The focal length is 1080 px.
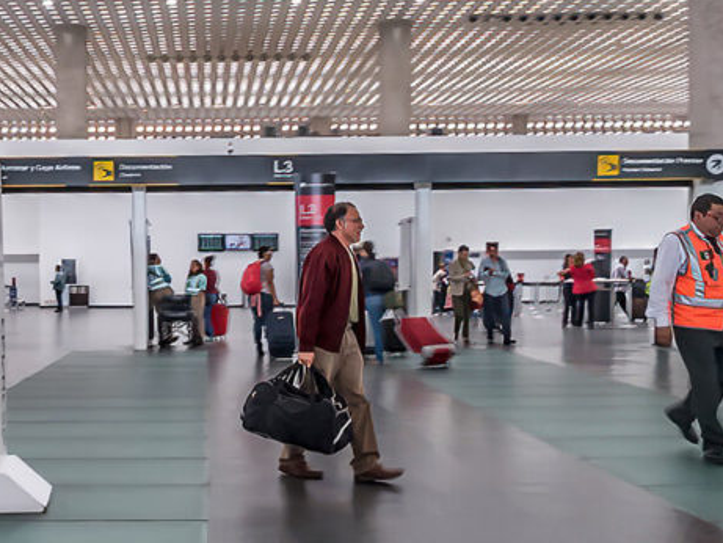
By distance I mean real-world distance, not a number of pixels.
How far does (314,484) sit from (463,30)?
35.3 metres

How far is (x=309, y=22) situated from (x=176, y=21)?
475cm

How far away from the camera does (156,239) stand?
32927 mm

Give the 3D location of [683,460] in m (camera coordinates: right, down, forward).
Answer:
(2.05, 1.20, 7.42)

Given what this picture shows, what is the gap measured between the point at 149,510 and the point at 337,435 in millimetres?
1129

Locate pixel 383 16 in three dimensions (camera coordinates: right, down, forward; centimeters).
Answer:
(75, -882, 3723)

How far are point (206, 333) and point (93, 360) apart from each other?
4739 mm

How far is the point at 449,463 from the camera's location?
729 cm

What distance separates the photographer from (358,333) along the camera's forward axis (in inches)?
263

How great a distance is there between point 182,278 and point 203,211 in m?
2.68

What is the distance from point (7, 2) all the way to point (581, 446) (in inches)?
1178

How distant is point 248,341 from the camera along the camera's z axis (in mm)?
18816

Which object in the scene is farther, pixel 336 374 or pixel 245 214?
pixel 245 214

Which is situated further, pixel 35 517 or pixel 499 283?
pixel 499 283

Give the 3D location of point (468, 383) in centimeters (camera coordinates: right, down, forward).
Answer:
(112, 119, 1207)

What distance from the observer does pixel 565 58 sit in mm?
45961

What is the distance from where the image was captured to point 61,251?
1323 inches

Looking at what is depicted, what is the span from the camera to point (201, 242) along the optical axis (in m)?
32.5

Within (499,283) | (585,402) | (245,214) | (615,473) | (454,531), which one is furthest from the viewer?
(245,214)

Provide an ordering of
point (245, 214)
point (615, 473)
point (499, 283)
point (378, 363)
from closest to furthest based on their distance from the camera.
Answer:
point (615, 473)
point (378, 363)
point (499, 283)
point (245, 214)

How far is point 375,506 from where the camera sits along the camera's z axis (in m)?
5.99

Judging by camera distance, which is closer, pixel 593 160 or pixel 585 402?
pixel 585 402

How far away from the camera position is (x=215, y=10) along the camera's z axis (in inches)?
1399
